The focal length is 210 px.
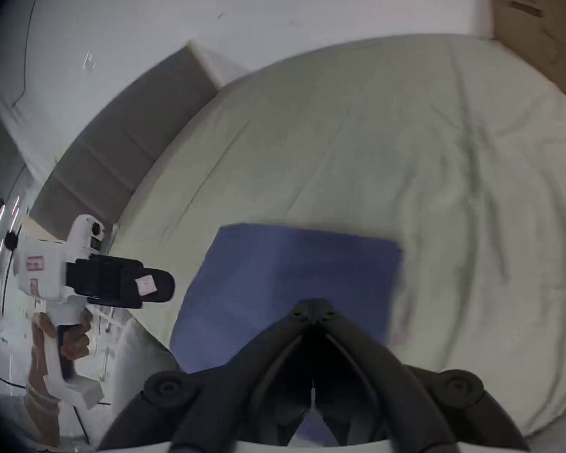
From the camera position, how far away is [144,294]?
0.180 m

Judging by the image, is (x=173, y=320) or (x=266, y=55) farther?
(x=266, y=55)

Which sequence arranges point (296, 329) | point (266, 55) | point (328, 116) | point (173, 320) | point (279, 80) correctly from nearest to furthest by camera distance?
point (296, 329), point (173, 320), point (328, 116), point (279, 80), point (266, 55)

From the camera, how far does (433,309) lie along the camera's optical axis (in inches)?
5.63

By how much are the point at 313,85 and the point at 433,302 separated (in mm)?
558

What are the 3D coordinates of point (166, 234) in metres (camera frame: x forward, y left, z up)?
(0.404, 0.248, -0.018)

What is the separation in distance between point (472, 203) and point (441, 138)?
0.384ft

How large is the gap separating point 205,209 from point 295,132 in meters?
0.223

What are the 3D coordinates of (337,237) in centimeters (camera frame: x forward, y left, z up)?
(21.9, -5.8, -1.2)

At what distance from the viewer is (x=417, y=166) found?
21.9cm

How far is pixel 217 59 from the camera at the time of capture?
0.927 m

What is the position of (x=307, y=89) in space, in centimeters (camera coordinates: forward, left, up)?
(47.3, -5.5, 36.1)

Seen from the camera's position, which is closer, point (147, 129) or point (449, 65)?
point (449, 65)

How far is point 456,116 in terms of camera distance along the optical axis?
0.223m

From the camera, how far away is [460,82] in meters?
0.253

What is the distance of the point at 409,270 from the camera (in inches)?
6.72

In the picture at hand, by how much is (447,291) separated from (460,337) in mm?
45

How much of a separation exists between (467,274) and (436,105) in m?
0.296

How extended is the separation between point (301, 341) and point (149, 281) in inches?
7.23

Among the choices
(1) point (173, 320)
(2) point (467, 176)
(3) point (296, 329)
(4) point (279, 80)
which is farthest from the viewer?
(4) point (279, 80)

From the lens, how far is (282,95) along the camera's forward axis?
51.7cm

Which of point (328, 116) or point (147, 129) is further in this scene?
point (147, 129)

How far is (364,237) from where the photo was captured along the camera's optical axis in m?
0.206
